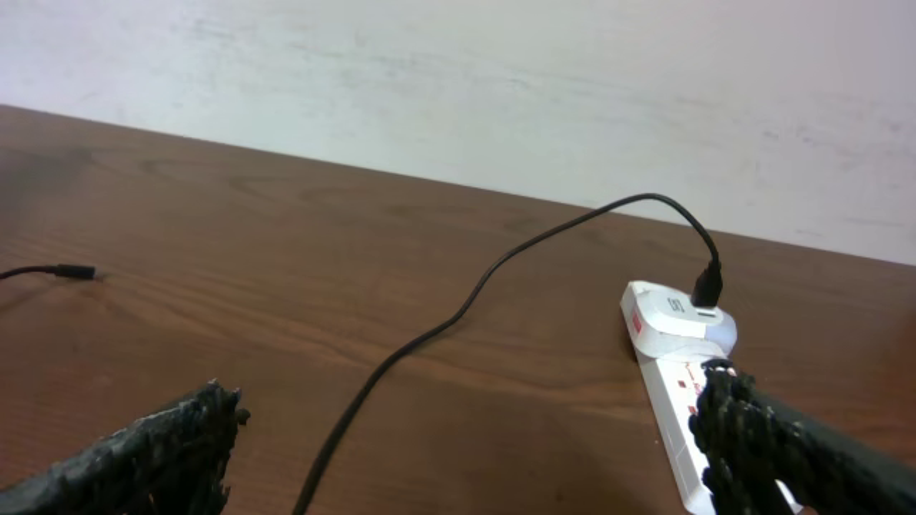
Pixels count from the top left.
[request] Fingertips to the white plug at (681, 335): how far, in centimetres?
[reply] 27.0
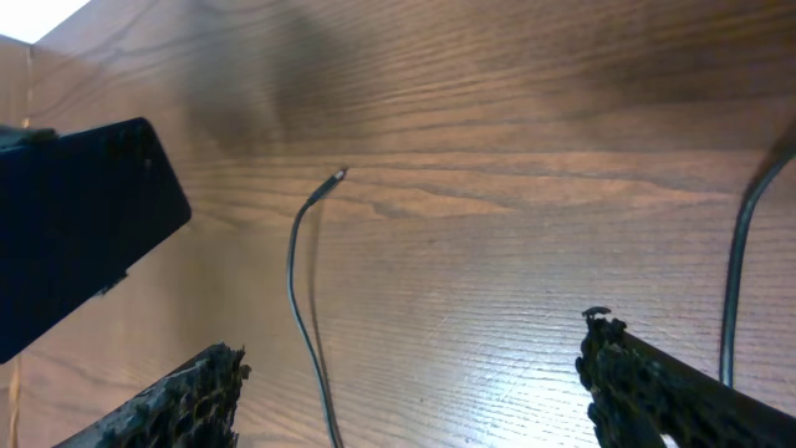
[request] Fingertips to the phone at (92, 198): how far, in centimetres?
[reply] 19.9
